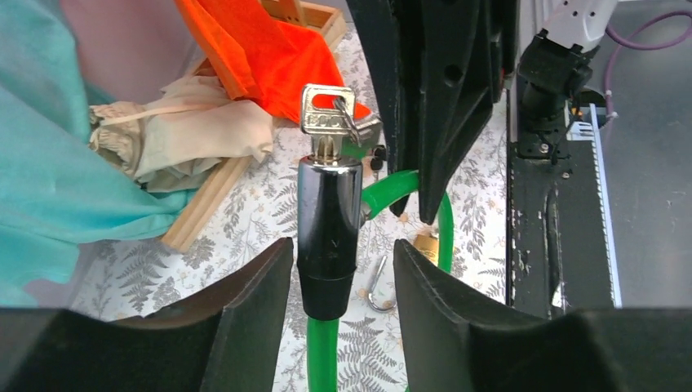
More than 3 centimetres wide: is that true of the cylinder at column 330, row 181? Nope.
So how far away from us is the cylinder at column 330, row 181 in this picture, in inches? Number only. 4.3
